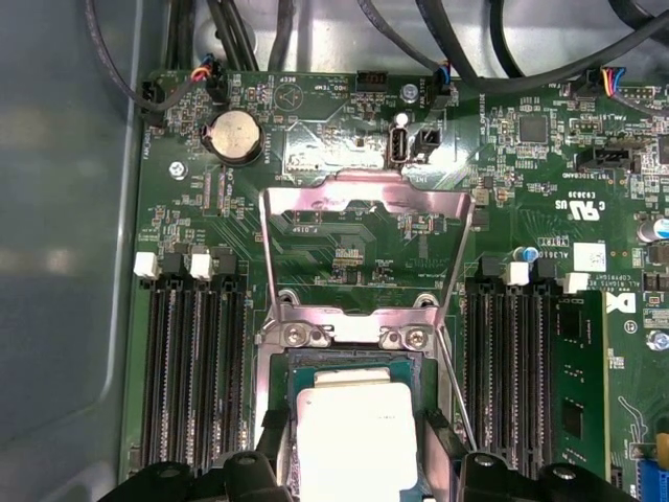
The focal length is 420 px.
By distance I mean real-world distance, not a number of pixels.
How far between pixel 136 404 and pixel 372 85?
0.159 metres

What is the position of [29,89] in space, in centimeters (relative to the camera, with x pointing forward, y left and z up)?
(11.3, 8.3, 4.6)

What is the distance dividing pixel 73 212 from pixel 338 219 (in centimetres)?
9.3

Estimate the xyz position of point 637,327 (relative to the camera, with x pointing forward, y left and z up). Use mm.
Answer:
(164, -122, -29)

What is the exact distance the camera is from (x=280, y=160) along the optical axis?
0.171 metres

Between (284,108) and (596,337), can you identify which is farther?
(284,108)

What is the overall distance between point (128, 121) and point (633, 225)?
0.209 m

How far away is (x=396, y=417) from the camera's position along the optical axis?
0.150 m

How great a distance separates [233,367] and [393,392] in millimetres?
62

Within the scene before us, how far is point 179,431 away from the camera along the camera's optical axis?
0.521ft

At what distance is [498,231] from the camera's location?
0.549 ft

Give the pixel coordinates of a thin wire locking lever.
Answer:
(454, 381)

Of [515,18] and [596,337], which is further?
[515,18]

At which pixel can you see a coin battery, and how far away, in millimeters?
(235, 137), 166 millimeters

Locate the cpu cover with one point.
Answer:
(366,195)

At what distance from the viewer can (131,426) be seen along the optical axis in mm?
159

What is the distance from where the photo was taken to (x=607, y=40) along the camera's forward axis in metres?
0.188

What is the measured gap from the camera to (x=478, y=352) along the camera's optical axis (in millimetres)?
160

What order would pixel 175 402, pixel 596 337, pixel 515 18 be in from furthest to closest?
pixel 515 18, pixel 175 402, pixel 596 337

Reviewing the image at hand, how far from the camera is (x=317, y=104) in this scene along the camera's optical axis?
0.567 ft
